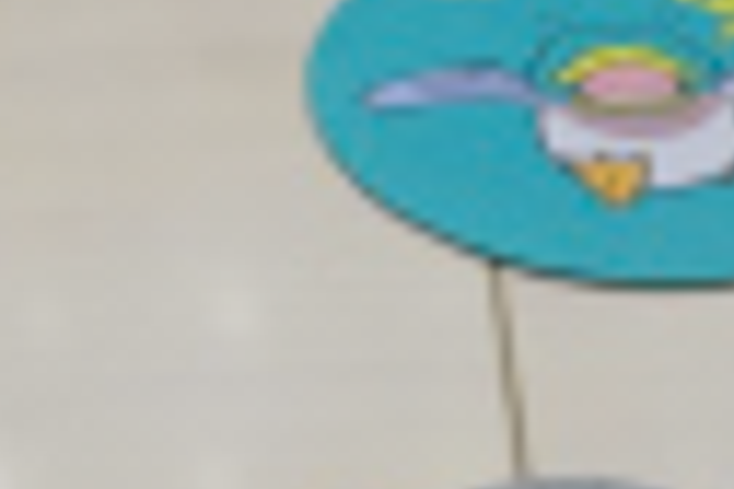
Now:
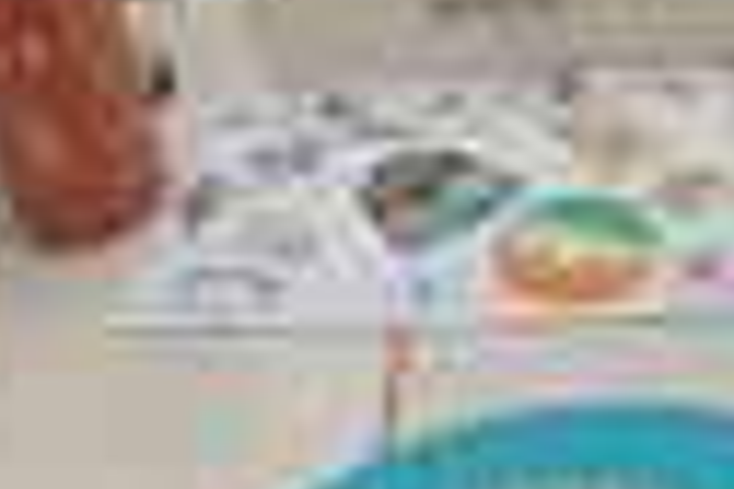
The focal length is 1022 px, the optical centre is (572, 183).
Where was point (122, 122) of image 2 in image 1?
out of view
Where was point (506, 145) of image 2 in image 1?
out of view
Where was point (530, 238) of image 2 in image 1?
out of view
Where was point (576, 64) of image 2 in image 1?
out of view
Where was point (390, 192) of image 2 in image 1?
out of view
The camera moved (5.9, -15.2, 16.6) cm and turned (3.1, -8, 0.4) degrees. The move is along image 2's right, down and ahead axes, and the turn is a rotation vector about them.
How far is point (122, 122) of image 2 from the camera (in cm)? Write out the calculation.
Same point in image 1: out of view, so can't triangulate
Depth ≈ 33.4 cm
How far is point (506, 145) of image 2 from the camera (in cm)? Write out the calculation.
Same point in image 1: out of view, so can't triangulate
Depth ≈ 38.0 cm
